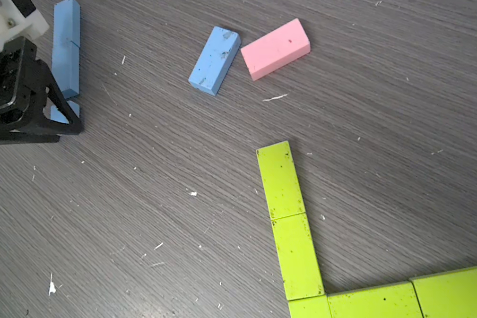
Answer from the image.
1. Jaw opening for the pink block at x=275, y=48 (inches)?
1.3
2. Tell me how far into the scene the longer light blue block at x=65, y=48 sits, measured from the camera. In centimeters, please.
38.5
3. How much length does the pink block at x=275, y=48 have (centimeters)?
6.1
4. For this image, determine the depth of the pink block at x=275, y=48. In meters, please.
0.300
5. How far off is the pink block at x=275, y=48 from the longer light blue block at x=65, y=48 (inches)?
10.2
